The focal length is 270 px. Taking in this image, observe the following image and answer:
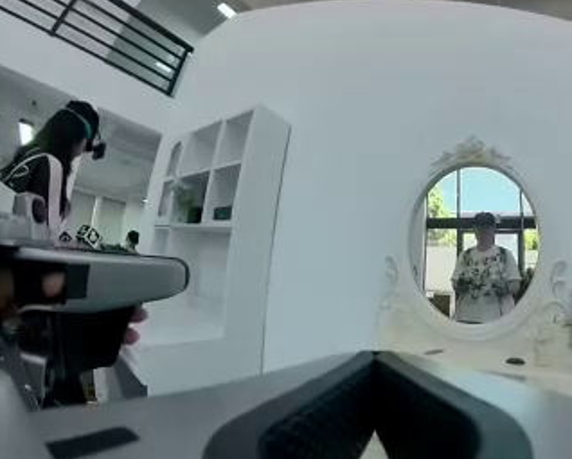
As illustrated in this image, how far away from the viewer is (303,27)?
1439mm

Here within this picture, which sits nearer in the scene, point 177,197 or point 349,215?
point 349,215

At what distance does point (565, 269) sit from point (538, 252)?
9.6cm

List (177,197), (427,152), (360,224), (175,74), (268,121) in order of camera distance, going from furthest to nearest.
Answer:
(175,74) → (177,197) → (268,121) → (360,224) → (427,152)

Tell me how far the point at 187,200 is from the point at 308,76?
0.973 m

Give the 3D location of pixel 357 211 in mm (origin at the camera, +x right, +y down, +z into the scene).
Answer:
(266, -68, 996)

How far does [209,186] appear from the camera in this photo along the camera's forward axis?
1379 mm

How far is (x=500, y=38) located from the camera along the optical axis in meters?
0.679

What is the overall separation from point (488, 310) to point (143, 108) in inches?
122.87

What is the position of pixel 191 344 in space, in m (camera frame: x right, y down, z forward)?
(-0.397, 0.460, 1.092)

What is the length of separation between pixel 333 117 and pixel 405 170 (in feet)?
1.462

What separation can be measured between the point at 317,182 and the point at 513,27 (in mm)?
1071

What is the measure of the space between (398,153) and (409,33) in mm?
630

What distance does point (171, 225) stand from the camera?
5.199 feet

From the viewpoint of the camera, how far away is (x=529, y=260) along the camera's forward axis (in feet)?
1.911

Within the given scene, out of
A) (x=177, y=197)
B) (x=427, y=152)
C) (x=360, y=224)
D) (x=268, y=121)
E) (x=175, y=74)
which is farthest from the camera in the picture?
(x=175, y=74)

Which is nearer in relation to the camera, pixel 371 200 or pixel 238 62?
pixel 371 200

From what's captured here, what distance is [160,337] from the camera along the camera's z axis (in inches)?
43.30

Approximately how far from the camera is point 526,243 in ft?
1.957

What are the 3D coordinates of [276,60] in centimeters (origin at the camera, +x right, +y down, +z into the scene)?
(-10.9, -102.1, 151.2)

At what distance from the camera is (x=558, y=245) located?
20.26 inches

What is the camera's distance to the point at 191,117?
6.599 ft

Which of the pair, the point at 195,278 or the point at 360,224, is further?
the point at 195,278
